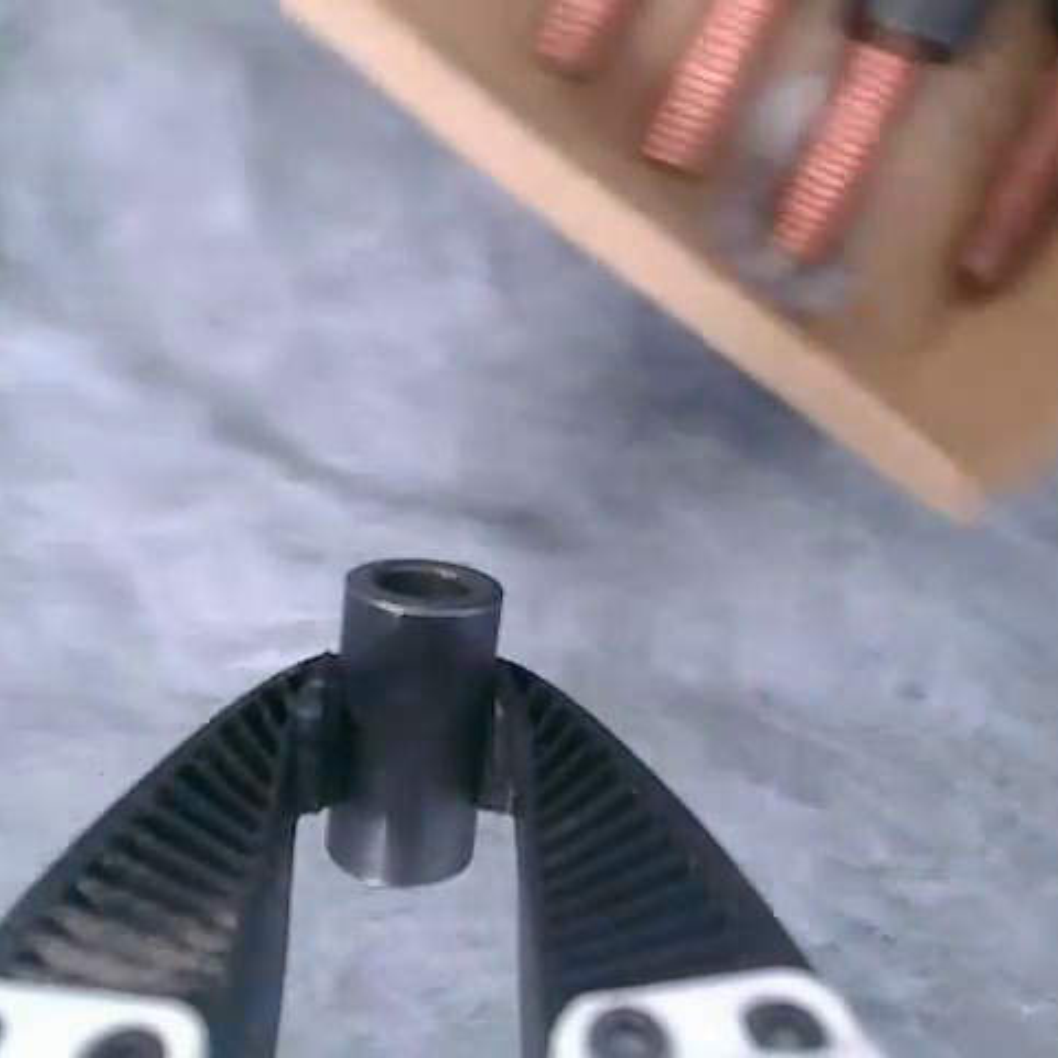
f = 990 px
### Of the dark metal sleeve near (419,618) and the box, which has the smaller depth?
dark metal sleeve

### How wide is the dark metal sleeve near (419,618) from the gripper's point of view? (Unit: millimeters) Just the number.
18

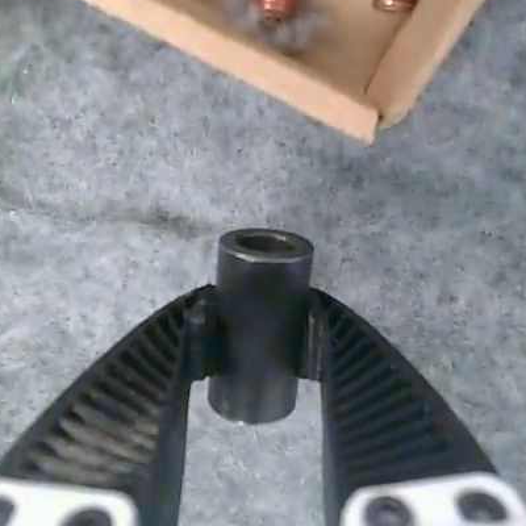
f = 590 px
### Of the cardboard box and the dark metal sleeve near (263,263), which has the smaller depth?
dark metal sleeve

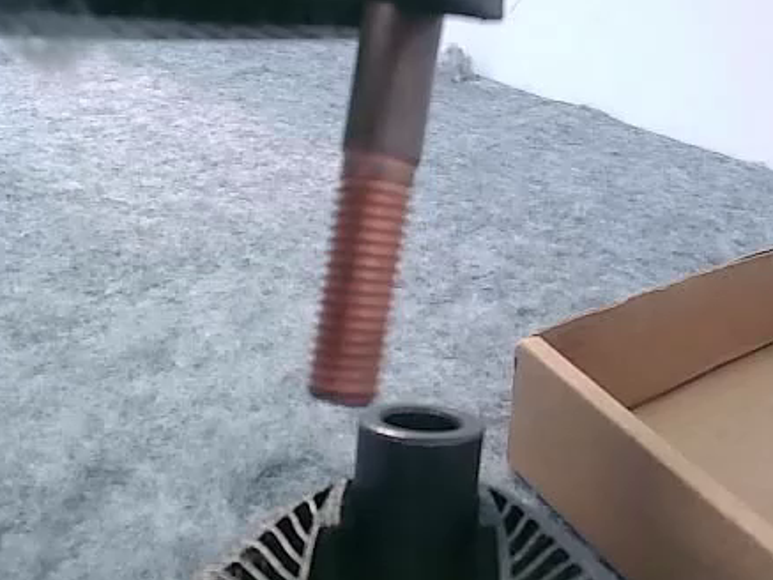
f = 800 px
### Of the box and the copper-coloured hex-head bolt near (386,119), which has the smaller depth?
copper-coloured hex-head bolt

